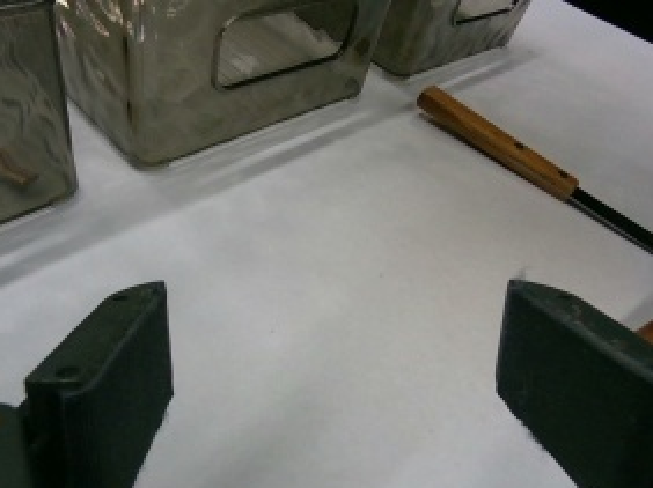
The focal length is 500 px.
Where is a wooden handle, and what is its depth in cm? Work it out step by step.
Location: (450, 114)
Endpoints: (423, 95), (570, 192)
Apparent span = √((570 − 423)² + (192 − 95)²) = 176 px
Actual span ≈ 9.4 cm
Distance from the camera = focal length × actual span ÷ apparent span = 500 × 9.4 ÷ 176 = 26.7 cm
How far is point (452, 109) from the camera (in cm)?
27.8
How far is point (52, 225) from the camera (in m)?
0.188
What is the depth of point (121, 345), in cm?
7.4
